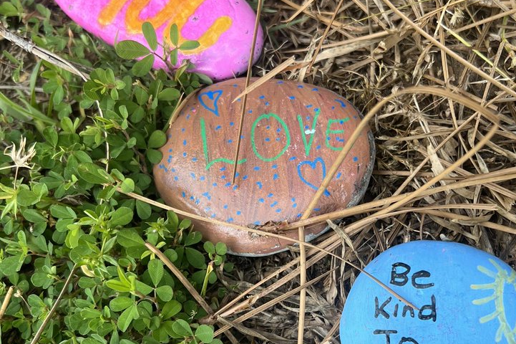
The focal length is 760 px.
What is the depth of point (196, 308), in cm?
27.6
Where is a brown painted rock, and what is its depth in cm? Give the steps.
Pixel: (263, 162)
Opposite edges: (155, 179), (372, 141)
Size in pixels = √((372 - 155)² + (179 - 141)²) = 220 px
Real size ≈ 8.0 cm
Distance from the camera = focal length × real size / size in pixels = 760 × 8.0 / 220 = 27.6 cm
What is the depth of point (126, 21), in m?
0.296
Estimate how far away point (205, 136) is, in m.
0.278
